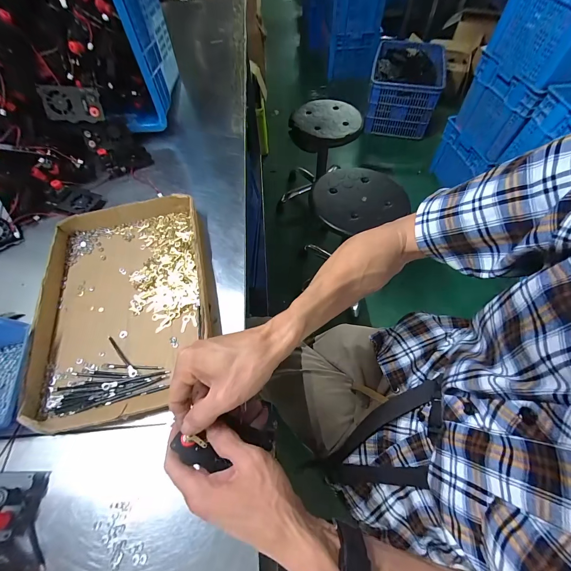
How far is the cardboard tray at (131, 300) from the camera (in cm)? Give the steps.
Edges: (118, 205), (118, 423)
Real size ~ 31.6 cm
Size in the image = 423 - 205 = 218 px
Focal length ~ 280 px
Distance from the camera = focal length * real size / size in the image = 280 * 31.6 / 218 = 40.6 cm
